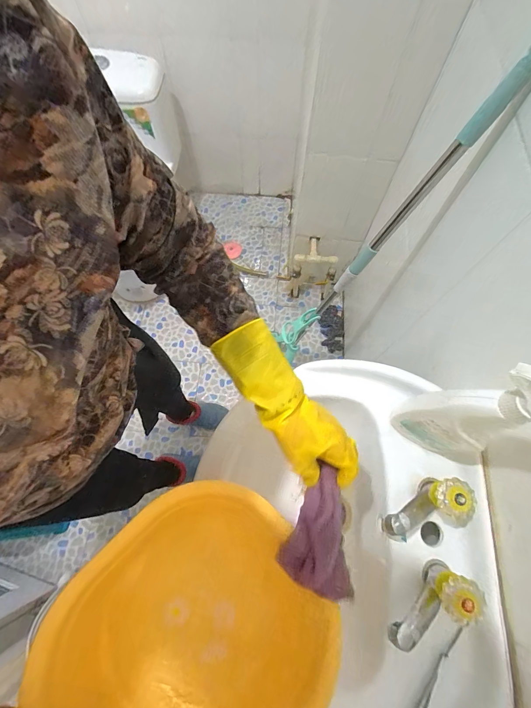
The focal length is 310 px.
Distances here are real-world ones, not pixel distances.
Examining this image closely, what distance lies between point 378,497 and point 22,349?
50.1 centimetres

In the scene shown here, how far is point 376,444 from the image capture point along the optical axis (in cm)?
48.2

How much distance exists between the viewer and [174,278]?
31.5cm

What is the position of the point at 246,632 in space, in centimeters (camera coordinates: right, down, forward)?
(-2.3, 33.7, 37.1)

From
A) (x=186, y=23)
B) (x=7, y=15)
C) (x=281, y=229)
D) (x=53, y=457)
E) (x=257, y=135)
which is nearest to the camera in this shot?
(x=7, y=15)

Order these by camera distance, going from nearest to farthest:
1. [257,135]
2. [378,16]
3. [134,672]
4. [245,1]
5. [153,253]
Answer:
1. [153,253]
2. [134,672]
3. [378,16]
4. [245,1]
5. [257,135]

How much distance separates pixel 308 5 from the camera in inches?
26.42

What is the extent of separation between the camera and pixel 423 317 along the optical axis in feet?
3.268

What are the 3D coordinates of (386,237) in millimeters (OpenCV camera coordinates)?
(252, -242, 637)

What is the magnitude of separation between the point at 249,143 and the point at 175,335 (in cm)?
93.4

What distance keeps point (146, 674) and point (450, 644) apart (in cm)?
36.8

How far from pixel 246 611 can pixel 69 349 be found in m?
0.390

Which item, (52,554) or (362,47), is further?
(52,554)

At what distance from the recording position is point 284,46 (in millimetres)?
819

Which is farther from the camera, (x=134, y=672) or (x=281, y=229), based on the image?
(x=281, y=229)

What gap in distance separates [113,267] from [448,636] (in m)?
0.561

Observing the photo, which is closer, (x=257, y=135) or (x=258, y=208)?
(x=257, y=135)

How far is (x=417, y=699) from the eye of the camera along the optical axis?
0.366 m

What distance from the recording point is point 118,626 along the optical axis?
354mm

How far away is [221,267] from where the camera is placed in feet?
1.055

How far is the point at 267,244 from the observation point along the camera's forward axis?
1483 millimetres

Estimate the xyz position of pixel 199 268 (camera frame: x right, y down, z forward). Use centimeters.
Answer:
(-6.7, -8.7, 31.1)

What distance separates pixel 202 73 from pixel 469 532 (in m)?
1.503
